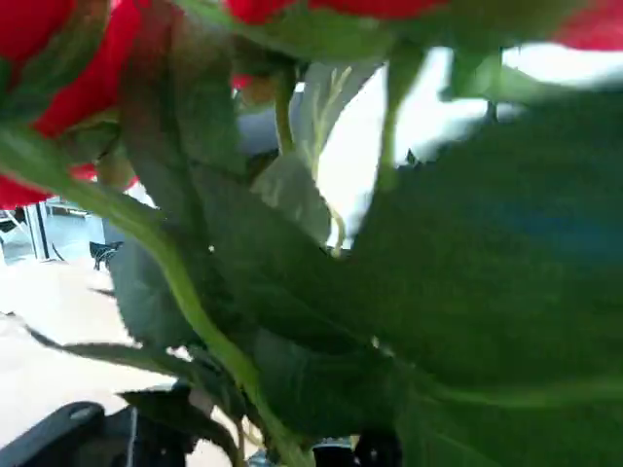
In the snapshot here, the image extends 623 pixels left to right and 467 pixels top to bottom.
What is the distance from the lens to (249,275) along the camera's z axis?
8.2 cm

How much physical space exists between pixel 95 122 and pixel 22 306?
90.4 cm

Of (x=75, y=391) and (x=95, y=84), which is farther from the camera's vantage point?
(x=75, y=391)

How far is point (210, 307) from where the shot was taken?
0.09 meters

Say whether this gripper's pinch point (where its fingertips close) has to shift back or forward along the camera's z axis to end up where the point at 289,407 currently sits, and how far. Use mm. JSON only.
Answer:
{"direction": "back", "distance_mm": 73}

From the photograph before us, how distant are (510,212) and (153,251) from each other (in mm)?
70

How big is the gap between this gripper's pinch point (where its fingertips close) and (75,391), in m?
0.50

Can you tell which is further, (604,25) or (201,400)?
(201,400)

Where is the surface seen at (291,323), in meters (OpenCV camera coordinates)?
(-0.005, 0.018, 0.082)

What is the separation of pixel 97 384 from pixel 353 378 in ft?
1.88

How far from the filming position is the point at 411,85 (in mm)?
67

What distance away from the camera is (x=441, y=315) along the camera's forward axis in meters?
0.07

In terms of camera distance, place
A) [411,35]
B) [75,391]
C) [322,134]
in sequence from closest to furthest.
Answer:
[411,35] < [322,134] < [75,391]

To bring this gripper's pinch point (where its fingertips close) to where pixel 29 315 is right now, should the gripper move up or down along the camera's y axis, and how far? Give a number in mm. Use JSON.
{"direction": "down", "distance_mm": 102}

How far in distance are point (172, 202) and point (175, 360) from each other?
40mm

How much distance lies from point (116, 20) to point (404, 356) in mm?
89

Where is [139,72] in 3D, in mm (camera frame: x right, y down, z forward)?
(-36, -35, 78)

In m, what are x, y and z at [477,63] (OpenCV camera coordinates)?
(0.027, -0.029, 0.061)

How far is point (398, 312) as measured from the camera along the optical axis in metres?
0.07

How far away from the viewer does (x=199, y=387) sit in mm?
96

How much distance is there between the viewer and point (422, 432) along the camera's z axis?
2.82 inches

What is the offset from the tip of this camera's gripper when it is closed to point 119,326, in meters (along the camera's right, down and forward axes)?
(-0.351, 0.112, 0.539)

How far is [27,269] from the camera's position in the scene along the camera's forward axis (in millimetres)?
1018

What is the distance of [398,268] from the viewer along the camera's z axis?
0.226ft

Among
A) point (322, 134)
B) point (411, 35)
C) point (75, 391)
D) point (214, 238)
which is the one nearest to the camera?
point (411, 35)

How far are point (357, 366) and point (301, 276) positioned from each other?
2.2 centimetres
